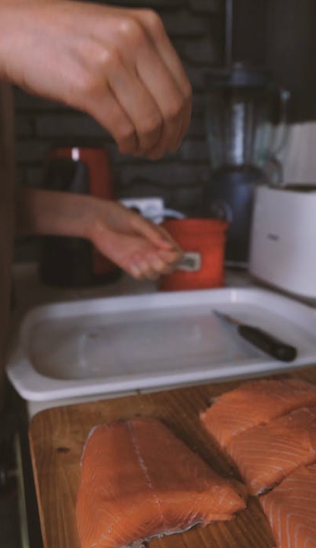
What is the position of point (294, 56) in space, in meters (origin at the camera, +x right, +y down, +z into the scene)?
(0.41, -0.66, 1.57)

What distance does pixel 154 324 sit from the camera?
1151 mm

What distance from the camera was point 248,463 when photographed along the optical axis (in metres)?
0.60

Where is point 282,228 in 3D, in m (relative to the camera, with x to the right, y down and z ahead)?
(0.30, -0.11, 1.24)

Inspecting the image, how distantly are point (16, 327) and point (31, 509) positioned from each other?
0.52 metres

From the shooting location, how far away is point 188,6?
171 cm

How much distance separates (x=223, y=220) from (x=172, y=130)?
0.81 metres

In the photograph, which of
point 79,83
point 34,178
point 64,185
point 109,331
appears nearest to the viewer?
point 79,83

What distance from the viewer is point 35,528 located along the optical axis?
1.85ft

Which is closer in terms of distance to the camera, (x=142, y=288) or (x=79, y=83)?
(x=79, y=83)

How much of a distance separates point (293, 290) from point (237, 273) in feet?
1.14

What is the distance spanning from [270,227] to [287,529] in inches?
35.0

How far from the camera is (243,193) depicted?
4.77ft

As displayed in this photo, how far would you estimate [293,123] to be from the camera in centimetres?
156

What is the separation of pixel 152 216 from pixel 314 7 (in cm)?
73

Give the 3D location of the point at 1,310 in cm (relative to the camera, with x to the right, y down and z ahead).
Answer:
(-26, 6, 86)

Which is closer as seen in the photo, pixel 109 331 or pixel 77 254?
pixel 109 331

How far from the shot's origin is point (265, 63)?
1.74 meters

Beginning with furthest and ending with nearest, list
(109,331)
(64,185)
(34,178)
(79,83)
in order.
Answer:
(34,178), (64,185), (109,331), (79,83)

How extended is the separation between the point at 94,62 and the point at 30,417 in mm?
501

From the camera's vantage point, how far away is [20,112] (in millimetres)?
1627

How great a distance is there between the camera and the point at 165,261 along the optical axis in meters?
1.00

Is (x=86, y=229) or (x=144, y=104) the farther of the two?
(x=86, y=229)
